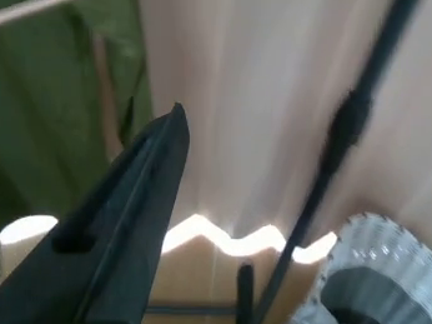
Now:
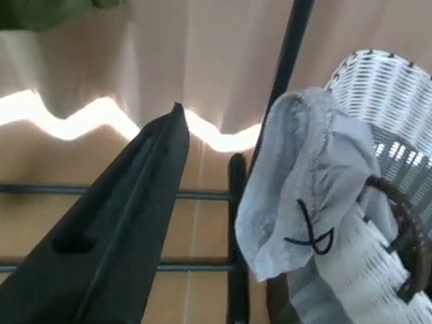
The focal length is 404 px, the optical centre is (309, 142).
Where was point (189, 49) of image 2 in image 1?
[205, 180]
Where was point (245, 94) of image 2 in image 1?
[255, 209]
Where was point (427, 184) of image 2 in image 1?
[414, 321]
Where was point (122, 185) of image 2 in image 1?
on the gripper
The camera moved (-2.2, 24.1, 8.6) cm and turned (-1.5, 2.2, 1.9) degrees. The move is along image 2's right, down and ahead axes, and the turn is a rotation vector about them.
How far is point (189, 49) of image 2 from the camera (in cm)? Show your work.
In image 1: (205, 180)
Lens distortion: small
With the camera's turn undone = (205, 180) rotated by (1.5, -2.2, -1.9) degrees = (190, 173)
Shift in y = 173 − 49 = 124 px
Pixels from centre = 173 − 142 = 31 px
Depth = (focal length × move down − pixels from centre × move ahead) / shift = (404 × 24.1 − 31 × 8.6) / 124 = (9736.4 − 266.6) / 124 = 9469.8 / 124 = 76.4 cm
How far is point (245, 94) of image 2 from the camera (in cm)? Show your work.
In image 1: (255, 209)
Lens distortion: small
With the camera's turn undone = (255, 209) rotated by (1.5, -2.2, -1.9) degrees = (241, 201)
Shift in y = 201 − 94 = 107 px
Pixels from centre = 201 − 142 = 59 px
Depth = (focal length × move down − pixels from centre × move ahead) / shift = (404 × 24.1 − 59 × 8.6) / 107 = (9736.4 − 507.4) / 107 = 9229 / 107 = 86.3 cm
